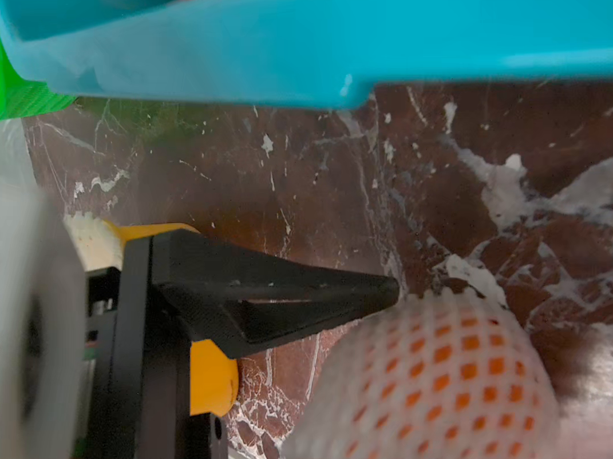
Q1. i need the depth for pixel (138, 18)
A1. roughly 87 millimeters

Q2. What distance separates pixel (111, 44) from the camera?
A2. roughly 100 millimeters

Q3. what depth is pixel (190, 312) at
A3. roughly 130 millimeters

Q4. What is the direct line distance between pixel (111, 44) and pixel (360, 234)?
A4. roughly 121 millimeters

